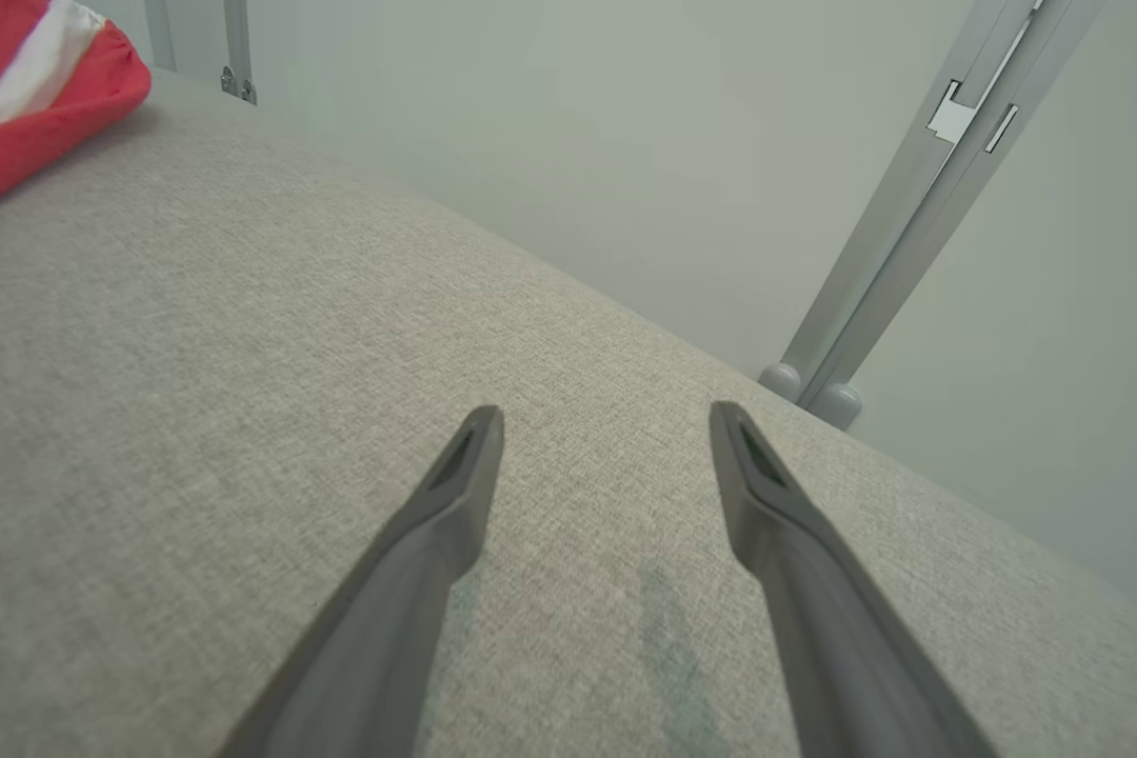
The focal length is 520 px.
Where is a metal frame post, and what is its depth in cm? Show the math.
Pixel: (923, 200)
Endpoints: (889, 166), (967, 213)
Span in the image = √((967 - 889)² + (213 - 166)²) = 91 px
True span ≈ 6.7 cm
Depth = focal length × true span / span in the image = 520 × 6.7 / 91 = 38.3 cm
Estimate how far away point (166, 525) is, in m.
0.101
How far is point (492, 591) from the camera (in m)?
0.105
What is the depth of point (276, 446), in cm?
12.2
